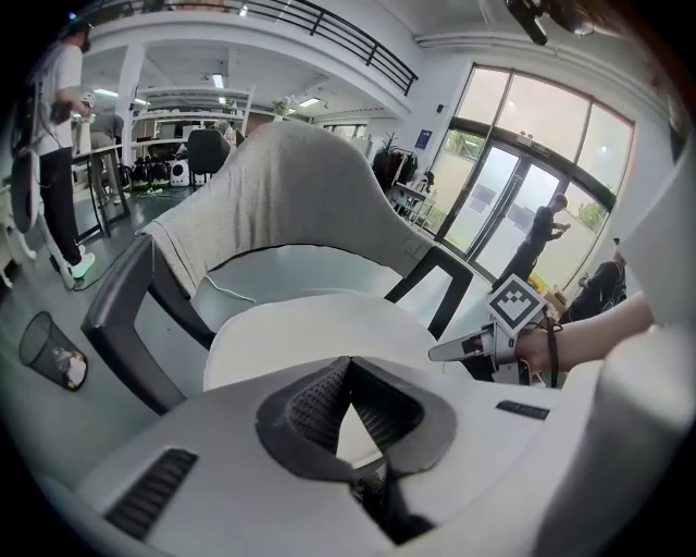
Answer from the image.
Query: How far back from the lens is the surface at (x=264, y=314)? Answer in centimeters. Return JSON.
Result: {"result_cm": 28}
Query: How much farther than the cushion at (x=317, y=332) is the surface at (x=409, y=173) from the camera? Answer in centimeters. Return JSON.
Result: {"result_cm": 260}
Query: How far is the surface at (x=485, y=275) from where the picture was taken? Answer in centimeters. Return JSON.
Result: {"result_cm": 262}
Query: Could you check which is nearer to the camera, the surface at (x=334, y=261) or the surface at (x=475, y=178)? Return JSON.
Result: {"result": "surface at (x=334, y=261)"}
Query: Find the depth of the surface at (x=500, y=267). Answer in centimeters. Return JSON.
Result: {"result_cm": 239}
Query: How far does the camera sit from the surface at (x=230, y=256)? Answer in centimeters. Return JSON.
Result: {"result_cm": 25}
